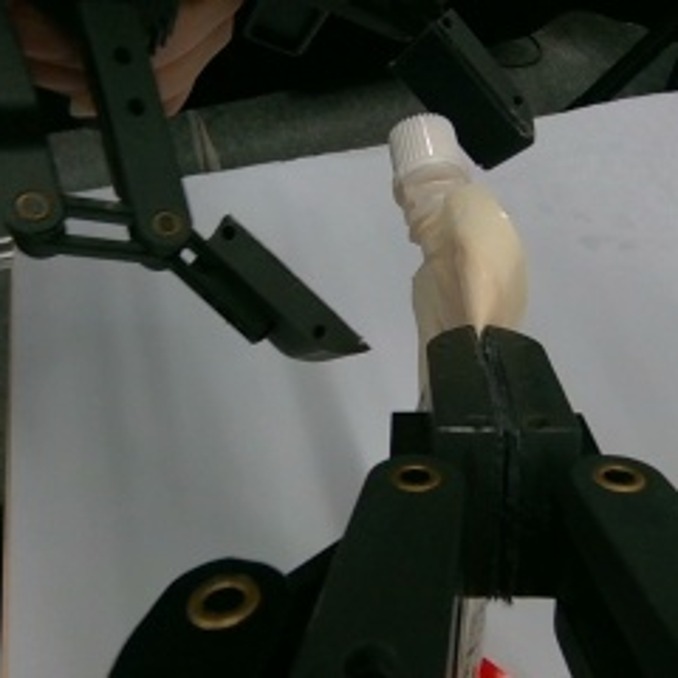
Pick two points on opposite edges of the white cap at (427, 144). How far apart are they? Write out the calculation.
Real size ≈ 1.3 cm
Edge pixels: (390, 149), (457, 141)
Apparent size = √((457 - 390)² + (149 - 141)²) = 67 px
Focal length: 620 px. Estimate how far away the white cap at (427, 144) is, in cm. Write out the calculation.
Depth = focal length · real size / apparent size = 620 · 1.3 / 67 = 12.0 cm
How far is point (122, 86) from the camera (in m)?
0.12
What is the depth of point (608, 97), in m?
1.36
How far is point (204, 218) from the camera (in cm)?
36.7
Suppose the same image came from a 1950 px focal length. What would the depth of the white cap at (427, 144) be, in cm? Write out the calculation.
Depth = focal length · real size / apparent size = 1950 · 1.3 / 67 = 37.8 cm
